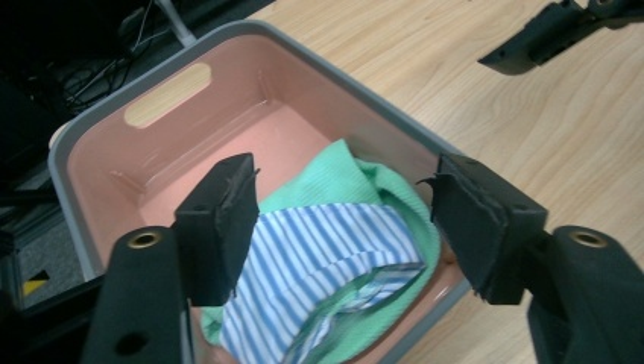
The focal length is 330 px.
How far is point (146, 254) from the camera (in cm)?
6.6
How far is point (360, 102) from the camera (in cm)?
21.9
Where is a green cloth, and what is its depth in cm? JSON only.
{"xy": [339, 179], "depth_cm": 25.1}
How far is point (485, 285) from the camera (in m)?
0.078
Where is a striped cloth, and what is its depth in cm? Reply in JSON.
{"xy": [322, 244], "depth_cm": 22.7}
